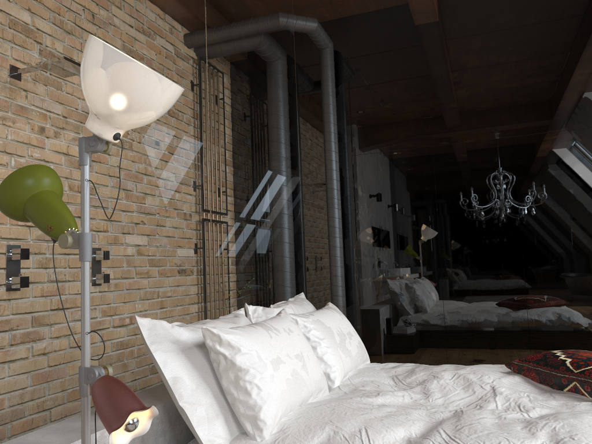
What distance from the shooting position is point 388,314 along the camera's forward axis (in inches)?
181

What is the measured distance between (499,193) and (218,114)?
2.66 metres

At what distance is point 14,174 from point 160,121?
1006 millimetres

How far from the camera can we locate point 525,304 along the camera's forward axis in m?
4.22

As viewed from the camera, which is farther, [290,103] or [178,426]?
[290,103]

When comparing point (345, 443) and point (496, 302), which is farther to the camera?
point (496, 302)

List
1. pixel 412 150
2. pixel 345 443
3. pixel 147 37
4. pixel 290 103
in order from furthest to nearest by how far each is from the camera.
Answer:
pixel 412 150 → pixel 290 103 → pixel 147 37 → pixel 345 443

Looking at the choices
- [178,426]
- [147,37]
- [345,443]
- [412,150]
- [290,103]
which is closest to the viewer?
[345,443]

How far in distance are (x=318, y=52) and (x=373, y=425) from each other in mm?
4036

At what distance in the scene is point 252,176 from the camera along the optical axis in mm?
3208

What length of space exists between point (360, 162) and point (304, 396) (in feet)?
10.3

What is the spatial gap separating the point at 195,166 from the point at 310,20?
2340 millimetres

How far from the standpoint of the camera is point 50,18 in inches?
68.9

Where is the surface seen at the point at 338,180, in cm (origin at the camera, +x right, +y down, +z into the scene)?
(38, -37, 464)

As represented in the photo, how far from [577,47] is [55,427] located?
4536 millimetres

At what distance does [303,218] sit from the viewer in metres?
4.96

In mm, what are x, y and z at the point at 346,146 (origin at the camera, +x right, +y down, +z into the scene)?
(479, -714, 4854)

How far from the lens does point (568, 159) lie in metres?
4.18

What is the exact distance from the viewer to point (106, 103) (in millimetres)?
1252

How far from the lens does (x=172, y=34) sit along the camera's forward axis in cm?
246

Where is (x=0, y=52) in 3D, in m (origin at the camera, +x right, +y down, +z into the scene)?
(-0.90, -0.51, 1.56)

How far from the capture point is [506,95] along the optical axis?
173 inches

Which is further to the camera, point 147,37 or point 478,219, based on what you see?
point 478,219
